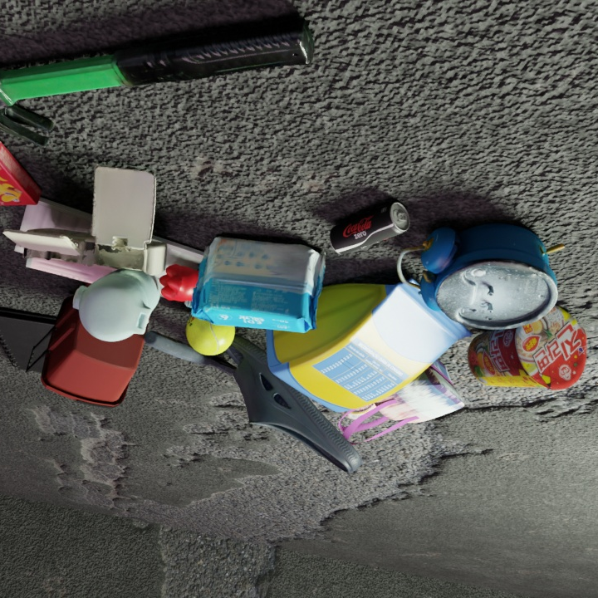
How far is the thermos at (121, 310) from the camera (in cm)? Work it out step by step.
Opposite edges: (72, 302), (159, 302)
True size across the view ≈ 9.4 cm
Size in pixels = 159 - 72 = 87 px
Focal length ≈ 760 px
Depth = focal length · true size / size in pixels = 760 · 9.4 / 87 = 82.1 cm
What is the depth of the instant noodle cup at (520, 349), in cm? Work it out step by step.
Opposite edges: (468, 349), (586, 349)
True size across the view ≈ 14.2 cm
Size in pixels = 586 - 468 = 118 px
Depth = focal length · true size / size in pixels = 760 · 14.2 / 118 = 91.5 cm
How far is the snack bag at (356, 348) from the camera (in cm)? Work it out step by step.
Opposite edges: (292, 387), (418, 290)
True size across the view ≈ 19.5 cm
Size in pixels = √((418 - 292)² + (387 - 290)²) = 159 px
Depth = focal length · true size / size in pixels = 760 · 19.5 / 159 = 93.2 cm
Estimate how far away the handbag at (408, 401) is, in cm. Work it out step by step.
Opposite edges: (346, 439), (452, 382)
True size across the view ≈ 16.8 cm
Size in pixels = √((452 - 346)² + (439 - 382)²) = 120 px
Depth = focal length · true size / size in pixels = 760 · 16.8 / 120 = 106.4 cm
